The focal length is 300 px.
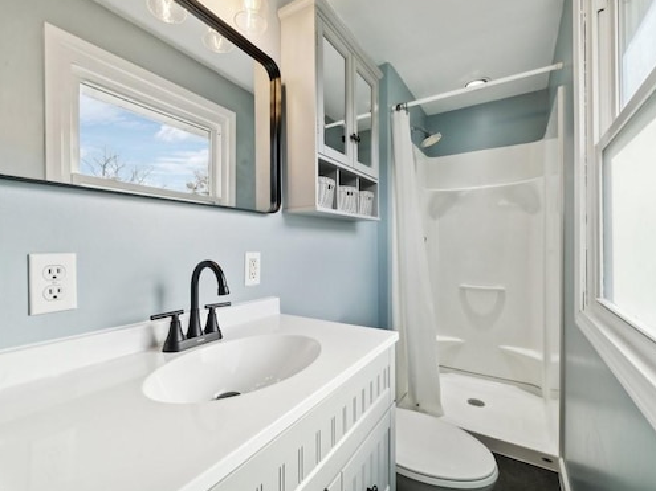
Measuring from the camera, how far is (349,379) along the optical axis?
0.66 m

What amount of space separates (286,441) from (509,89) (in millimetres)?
2677

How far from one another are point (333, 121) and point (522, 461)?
192 centimetres

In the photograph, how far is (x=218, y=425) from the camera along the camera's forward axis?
0.43 metres

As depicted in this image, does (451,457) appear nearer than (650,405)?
No

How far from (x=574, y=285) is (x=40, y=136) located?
167cm

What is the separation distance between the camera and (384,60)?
1.87m

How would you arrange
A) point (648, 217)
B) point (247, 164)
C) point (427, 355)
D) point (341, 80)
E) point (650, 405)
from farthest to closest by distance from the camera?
point (427, 355) > point (341, 80) > point (247, 164) > point (648, 217) > point (650, 405)

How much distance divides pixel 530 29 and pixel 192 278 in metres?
2.09

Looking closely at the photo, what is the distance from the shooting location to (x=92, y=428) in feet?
1.35

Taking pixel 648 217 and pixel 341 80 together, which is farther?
pixel 341 80

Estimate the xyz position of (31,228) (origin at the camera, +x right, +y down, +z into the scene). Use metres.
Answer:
(-0.57, -0.03, 0.57)

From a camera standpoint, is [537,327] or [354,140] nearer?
[354,140]

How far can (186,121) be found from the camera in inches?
32.7

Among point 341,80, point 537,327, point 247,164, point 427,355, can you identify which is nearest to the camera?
point 247,164

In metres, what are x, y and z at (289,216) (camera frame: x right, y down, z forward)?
(-0.16, -0.12, 1.19)

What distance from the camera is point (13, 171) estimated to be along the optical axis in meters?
0.55

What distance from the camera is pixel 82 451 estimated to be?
1.18ft

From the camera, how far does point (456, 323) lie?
2476 mm

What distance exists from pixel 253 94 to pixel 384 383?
3.40 feet

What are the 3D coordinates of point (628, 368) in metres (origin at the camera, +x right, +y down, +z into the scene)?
(0.61, 0.25, 0.62)

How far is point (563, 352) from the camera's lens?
1.46 metres

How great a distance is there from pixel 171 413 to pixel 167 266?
439mm
